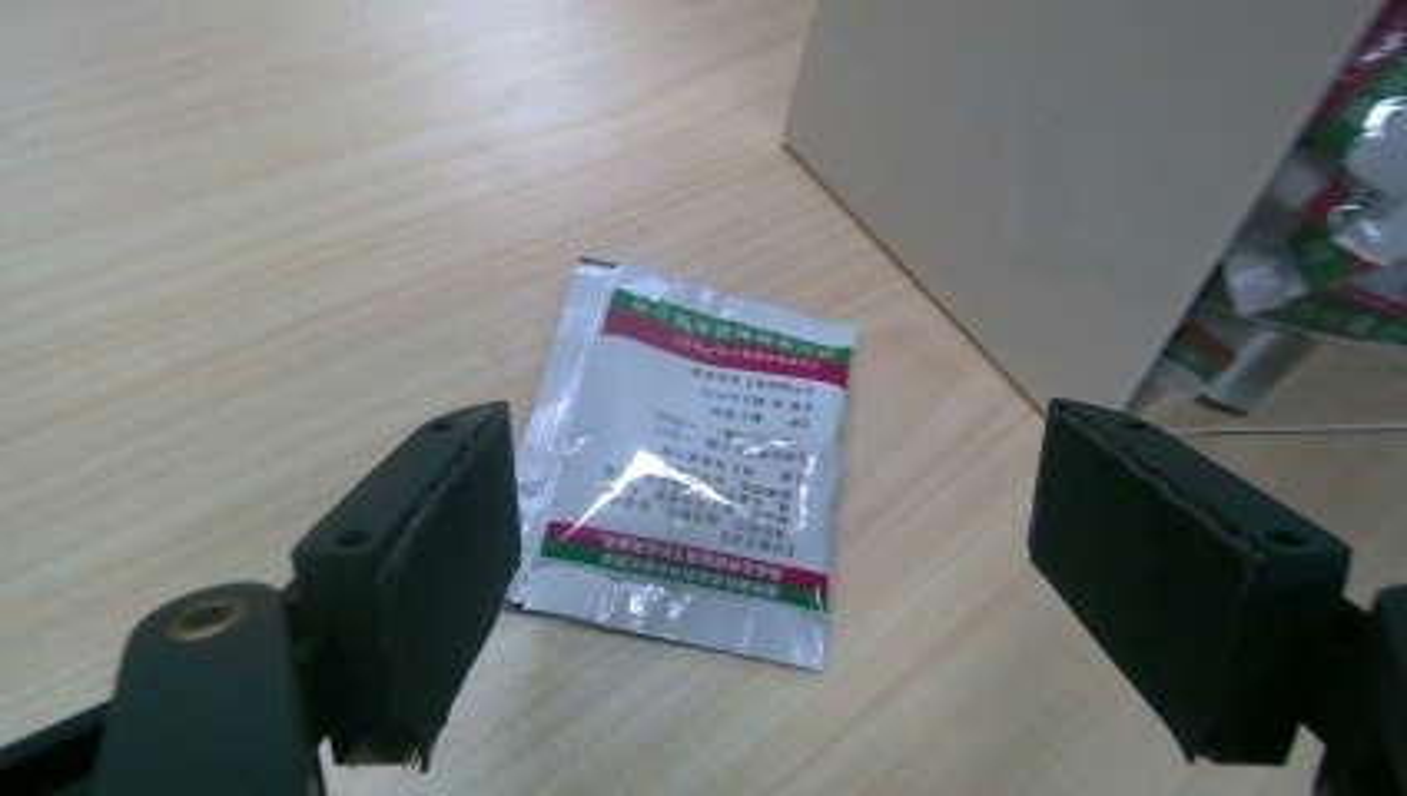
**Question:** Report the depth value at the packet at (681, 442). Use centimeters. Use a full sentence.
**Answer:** The packet at (681, 442) is at a depth of 15.8 cm.

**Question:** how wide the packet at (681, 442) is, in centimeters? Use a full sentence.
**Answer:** From the image, the width of the packet at (681, 442) is estimated at 6.7 cm.

